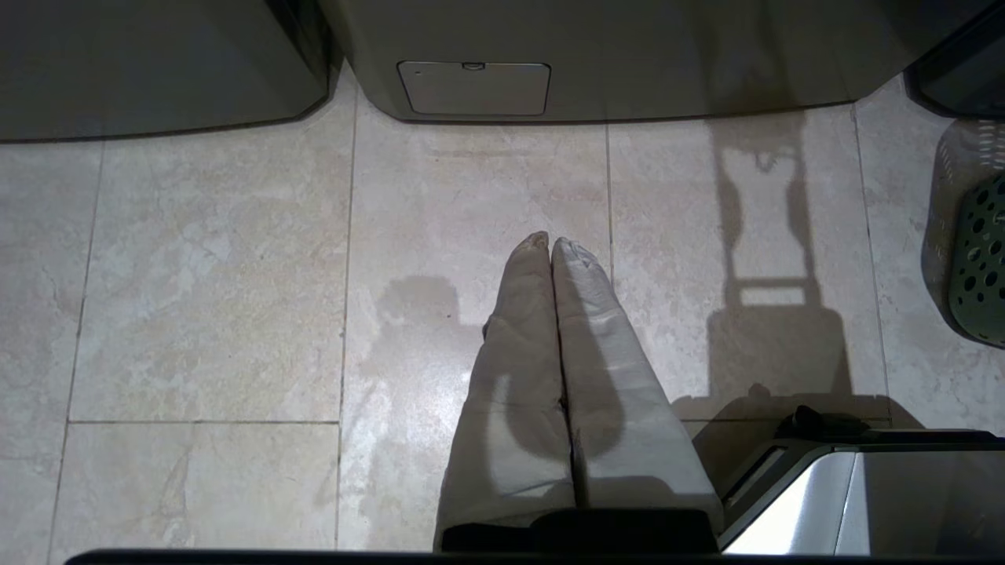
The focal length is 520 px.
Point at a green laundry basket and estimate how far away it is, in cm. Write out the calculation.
Position in the image: (978, 253)
Opposite edges: (977, 185), (977, 338)
Size in the image = 338 - 185 = 153 px
True size ~ 18.7 cm
Depth = focal length * true size / size in the image = 520 * 18.7 / 153 = 63.6 cm
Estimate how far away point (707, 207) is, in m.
0.665
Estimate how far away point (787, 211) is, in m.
0.662
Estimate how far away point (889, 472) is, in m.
0.375
